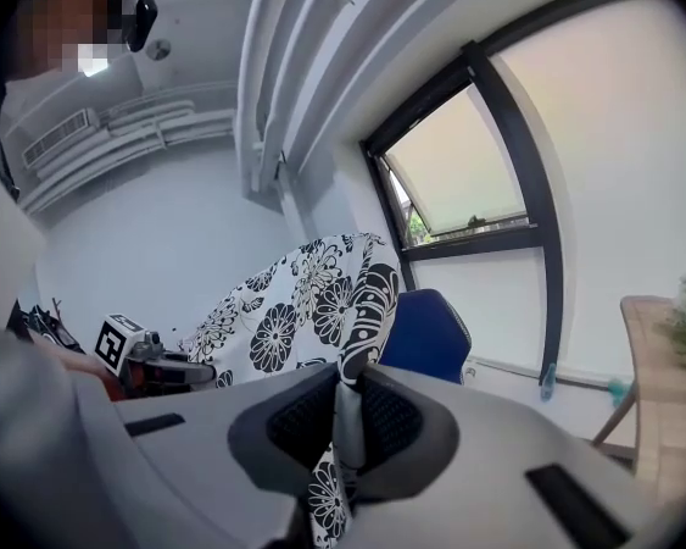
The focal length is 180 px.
> Is the spot at pixel <312, 320> nearer the camera than the spot at pixel <208, 377>, or is it the reverse?
the spot at pixel <312, 320>
> Please tell me whether the spot at pixel <290, 294> or the spot at pixel <329, 310> is farther from the camera.
the spot at pixel <290, 294>
> If I'm looking through this camera, how far away is the spot at pixel <313, 309>?
16.6 cm
> Find the depth of the spot at pixel <273, 304>.
21.6 cm
> Based on this photo, what's the distance between the spot at pixel <290, 294> and the spot at pixel <226, 366>?
15.1 cm
> Between the spot at pixel <329, 310> and the spot at pixel <208, 377>, what's the distance?
22.1 cm
> Where along the depth axis is the spot at pixel <226, 366>, counting from the camera?
22.0 cm
